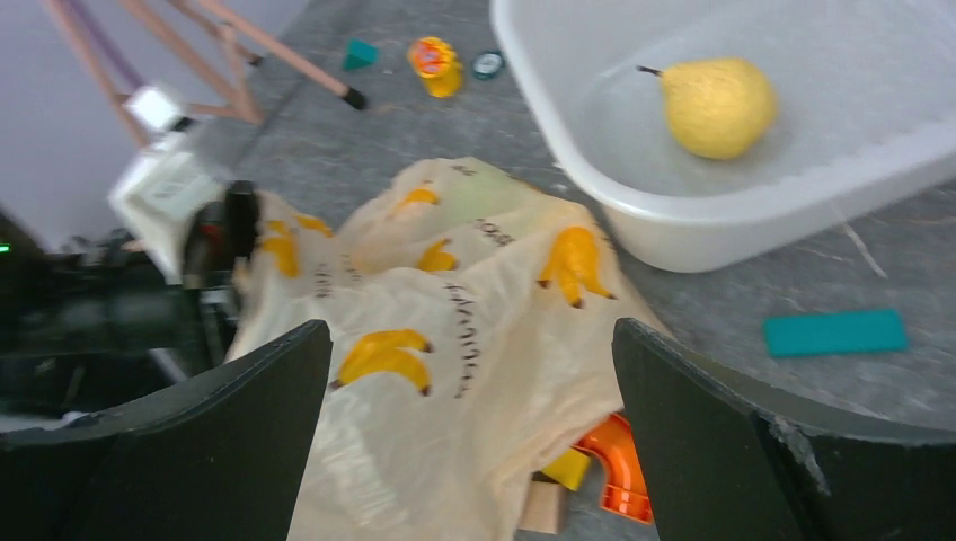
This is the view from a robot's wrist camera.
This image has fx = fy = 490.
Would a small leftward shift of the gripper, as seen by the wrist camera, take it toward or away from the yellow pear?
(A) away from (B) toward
A
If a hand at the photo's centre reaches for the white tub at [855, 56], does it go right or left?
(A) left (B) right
B
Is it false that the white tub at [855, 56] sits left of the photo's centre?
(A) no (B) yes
B
